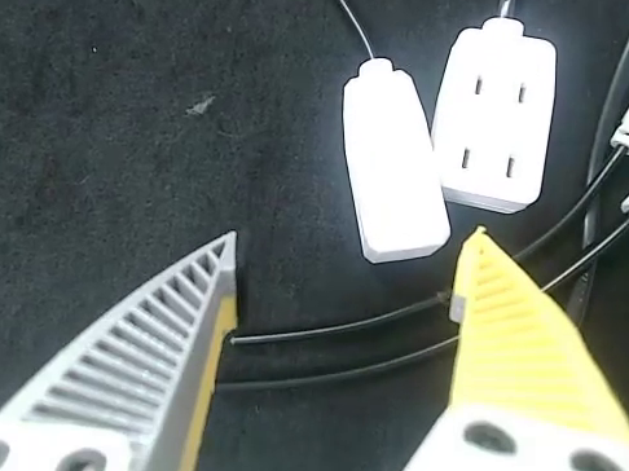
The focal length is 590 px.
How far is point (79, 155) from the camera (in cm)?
18.1
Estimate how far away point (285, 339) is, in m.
0.164
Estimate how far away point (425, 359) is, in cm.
16.1
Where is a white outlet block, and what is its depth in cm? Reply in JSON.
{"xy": [496, 101], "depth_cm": 15.7}
